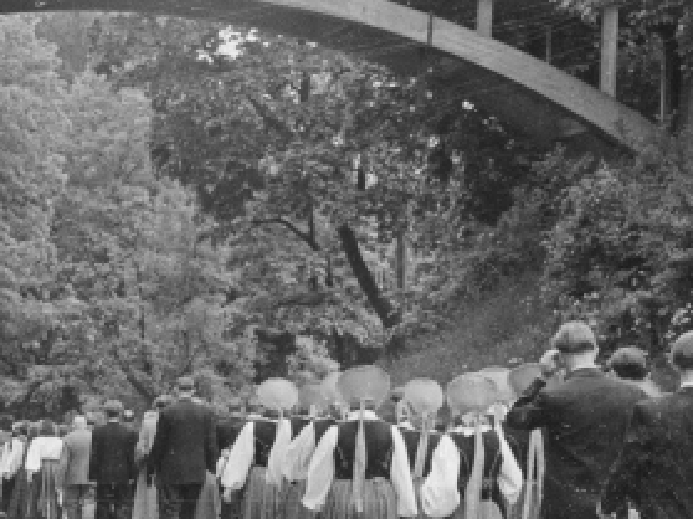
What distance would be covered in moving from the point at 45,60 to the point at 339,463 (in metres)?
41.2

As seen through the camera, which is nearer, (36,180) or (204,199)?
(204,199)

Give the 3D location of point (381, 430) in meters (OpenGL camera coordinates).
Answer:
(0.22, -1.10, -14.19)

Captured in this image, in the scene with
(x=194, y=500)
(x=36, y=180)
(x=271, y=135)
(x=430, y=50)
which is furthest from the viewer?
(x=36, y=180)

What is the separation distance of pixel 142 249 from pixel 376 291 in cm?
1402

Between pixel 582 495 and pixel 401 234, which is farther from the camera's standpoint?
pixel 401 234

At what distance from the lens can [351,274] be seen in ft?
158

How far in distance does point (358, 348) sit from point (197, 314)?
936 centimetres

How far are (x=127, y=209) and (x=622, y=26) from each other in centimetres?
2357

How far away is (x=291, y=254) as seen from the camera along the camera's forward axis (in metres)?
44.4

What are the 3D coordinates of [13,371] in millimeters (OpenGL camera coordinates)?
(-8236, -2769, -54150)

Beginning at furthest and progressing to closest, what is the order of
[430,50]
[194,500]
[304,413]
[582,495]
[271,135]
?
[271,135] → [430,50] → [194,500] → [304,413] → [582,495]

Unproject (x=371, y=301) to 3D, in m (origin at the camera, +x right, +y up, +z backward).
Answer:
(0.49, -0.84, -44.08)

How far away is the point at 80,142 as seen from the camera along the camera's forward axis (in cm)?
6029

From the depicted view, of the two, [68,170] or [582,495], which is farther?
[68,170]

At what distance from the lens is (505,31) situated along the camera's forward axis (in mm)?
38470

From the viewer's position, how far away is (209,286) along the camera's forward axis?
53.3m

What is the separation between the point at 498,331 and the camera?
115ft

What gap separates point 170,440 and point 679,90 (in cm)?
1435

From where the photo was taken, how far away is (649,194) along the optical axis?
31425 millimetres

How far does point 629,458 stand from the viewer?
415 inches

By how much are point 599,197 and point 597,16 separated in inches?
106

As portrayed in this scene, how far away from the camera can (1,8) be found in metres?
34.2
